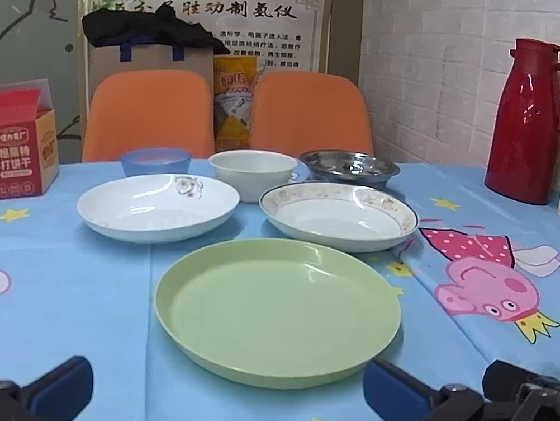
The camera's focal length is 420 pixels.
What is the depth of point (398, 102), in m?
1.214
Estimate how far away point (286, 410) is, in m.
0.225
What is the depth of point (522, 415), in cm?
7.1
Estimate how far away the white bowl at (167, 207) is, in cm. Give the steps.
True span ≈ 17.1 cm
Opposite edges: (80, 215), (238, 202)
Apparent span = √((238 - 80)² + (215 - 202)²) = 159 px
Distance = focal length × true span / apparent span = 420 × 17.1 / 159 = 45.2 cm
